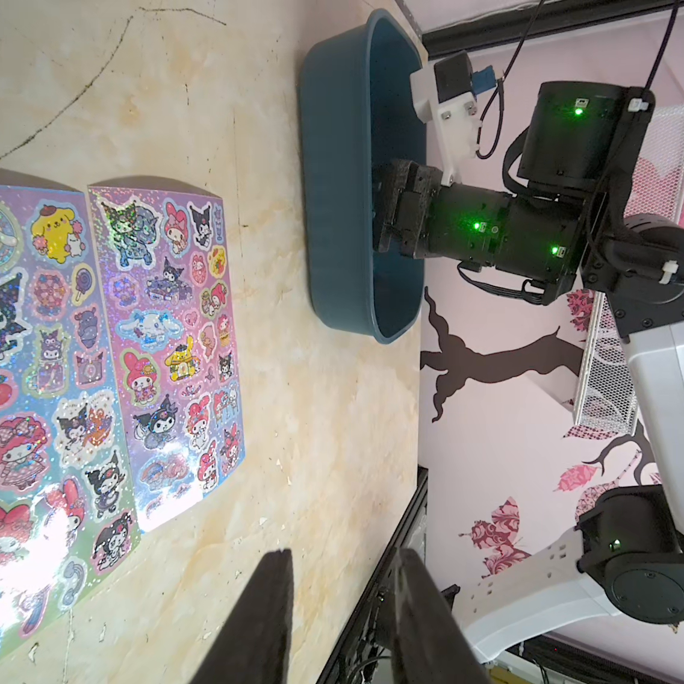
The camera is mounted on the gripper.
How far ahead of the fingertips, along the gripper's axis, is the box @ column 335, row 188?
259 mm.

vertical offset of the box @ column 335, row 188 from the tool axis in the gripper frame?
50 mm up.

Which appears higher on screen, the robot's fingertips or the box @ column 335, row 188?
The box @ column 335, row 188.

